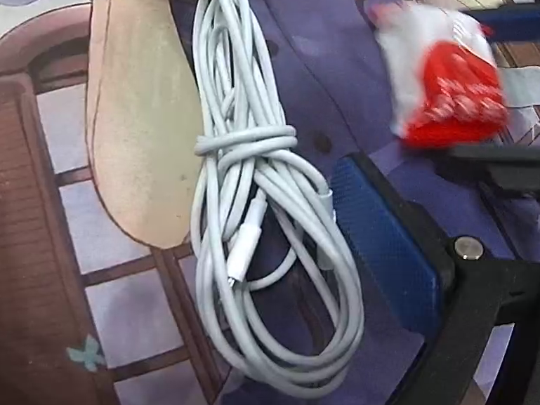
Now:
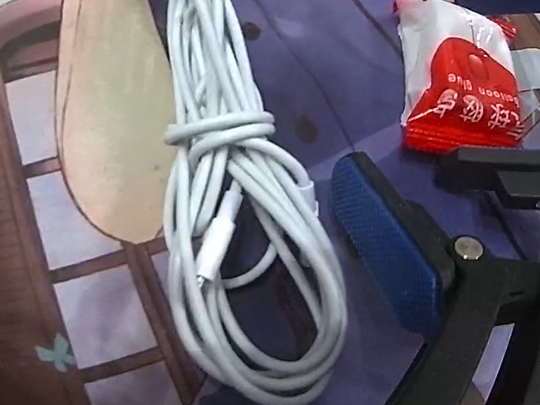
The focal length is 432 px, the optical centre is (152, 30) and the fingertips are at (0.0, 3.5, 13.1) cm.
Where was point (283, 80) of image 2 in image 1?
[300, 95]
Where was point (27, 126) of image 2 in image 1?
[59, 137]
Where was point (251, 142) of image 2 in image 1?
[276, 153]
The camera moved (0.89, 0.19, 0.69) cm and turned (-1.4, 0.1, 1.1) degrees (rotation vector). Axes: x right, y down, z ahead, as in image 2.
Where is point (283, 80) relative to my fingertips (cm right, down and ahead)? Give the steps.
Match in image 1: (300, 95)
Lens distortion: too large to triangulate
Depth by eye: about 14.1 cm
Right of the camera = (x - centre x) * depth / focal length = (283 - 152) * 14.1 / 432 = 4.3 cm
Down from the camera = (y - centre y) * depth / focal length = (80 - 30) * 14.1 / 432 = 1.6 cm
Offset = (right, down, depth) - fingertips = (4.3, 1.6, 14.1) - (0.0, 3.5, 13.1) = (4.3, -1.9, 1.0) cm
Would closing now pinch that exact spot? maybe
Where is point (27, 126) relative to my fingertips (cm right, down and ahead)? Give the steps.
Match in image 1: (59, 137)
Lens distortion: small
With the camera's turn undone = (59, 137) rotated by (1.4, -0.1, -1.1) degrees = (61, 128)
Disparity in x = 61 - 27 = 34 px
Pixels from centre = 61 - 152 = -91 px
Depth = (focal length * move right - pixels from centre * move ahead) / disparity = (432 * 0.89 - (-91) * 0.69) / 34 = (384.48 - (-62.79)) / 34 = 447.27 / 34 = 13.2 cm
Right of the camera: about -4.0 cm
Down from the camera: about 3.1 cm
Offset = (right, down, depth) - fingertips = (-4.0, 3.1, 13.2) - (0.0, 3.5, 13.1) = (-4.0, -0.4, 0.1) cm
Would closing now pinch that exact spot? maybe
